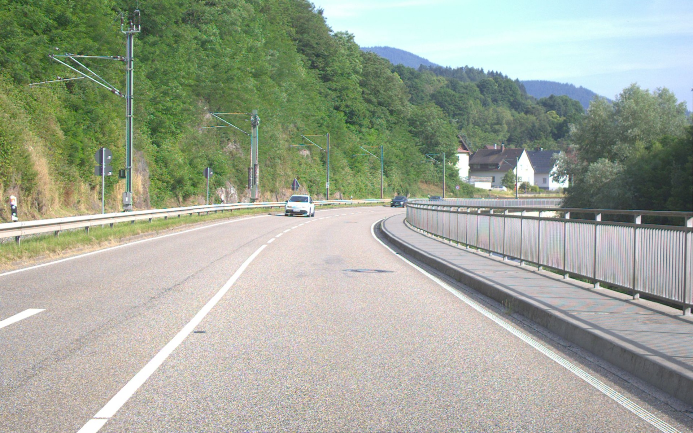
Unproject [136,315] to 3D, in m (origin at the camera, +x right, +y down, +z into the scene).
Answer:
(-2.57, 1.28, 15.36)

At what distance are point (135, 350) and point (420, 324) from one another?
412 centimetres

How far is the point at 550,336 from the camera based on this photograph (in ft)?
45.5

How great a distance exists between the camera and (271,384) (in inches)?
389

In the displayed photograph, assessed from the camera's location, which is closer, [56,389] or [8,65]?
[56,389]

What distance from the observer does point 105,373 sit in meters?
10.4

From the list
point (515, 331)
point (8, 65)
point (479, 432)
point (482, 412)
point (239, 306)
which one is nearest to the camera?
point (479, 432)

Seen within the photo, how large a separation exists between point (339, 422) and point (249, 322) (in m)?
6.62

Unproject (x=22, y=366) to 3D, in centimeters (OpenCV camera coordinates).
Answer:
(-277, 132, 1066)

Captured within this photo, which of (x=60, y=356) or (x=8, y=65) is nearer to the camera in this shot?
(x=60, y=356)

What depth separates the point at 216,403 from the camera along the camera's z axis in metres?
8.90

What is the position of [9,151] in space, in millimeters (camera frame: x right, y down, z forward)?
(-16006, -2867, 59173)

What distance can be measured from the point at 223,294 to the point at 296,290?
152cm

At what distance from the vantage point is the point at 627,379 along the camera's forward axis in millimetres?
10425

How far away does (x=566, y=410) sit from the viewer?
8846mm

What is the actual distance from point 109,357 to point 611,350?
4.78 meters

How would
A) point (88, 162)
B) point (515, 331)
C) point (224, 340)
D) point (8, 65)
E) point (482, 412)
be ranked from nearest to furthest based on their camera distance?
point (482, 412), point (224, 340), point (515, 331), point (8, 65), point (88, 162)

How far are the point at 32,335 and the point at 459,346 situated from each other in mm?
4471

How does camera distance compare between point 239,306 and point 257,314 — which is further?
point 239,306

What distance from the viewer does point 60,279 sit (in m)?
21.2

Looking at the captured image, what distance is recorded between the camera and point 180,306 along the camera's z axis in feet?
54.9

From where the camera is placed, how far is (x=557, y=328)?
14726 millimetres

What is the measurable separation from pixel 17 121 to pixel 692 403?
55296 millimetres
